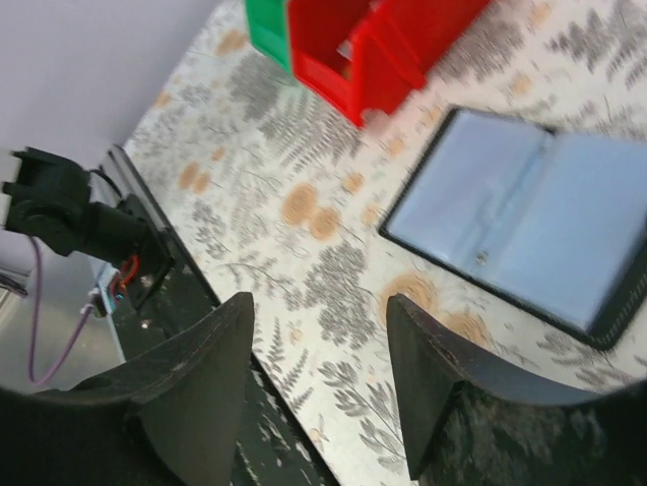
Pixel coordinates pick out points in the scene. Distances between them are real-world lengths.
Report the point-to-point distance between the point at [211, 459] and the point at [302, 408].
around 217 millimetres
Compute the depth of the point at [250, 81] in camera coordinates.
around 531 millimetres
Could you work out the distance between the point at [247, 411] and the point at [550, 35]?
around 338 millimetres
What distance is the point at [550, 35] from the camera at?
around 290 millimetres
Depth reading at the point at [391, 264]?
around 298 millimetres
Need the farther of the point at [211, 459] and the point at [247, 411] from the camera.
the point at [247, 411]
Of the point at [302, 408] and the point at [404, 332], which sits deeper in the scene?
the point at [302, 408]
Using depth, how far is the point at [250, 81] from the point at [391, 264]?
around 340 millimetres
